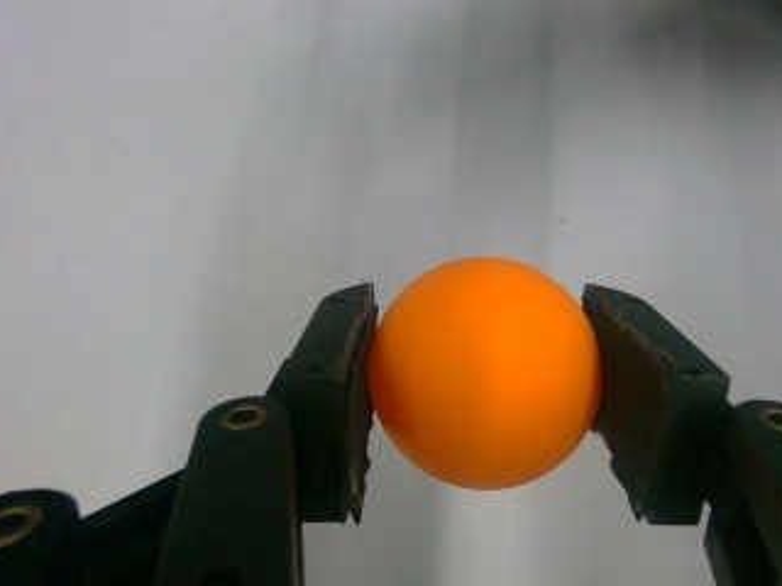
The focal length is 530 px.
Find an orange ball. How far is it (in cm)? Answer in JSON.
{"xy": [485, 372], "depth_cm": 6.9}
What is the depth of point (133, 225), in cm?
24.2
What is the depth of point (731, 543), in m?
0.060
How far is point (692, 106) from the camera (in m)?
0.234
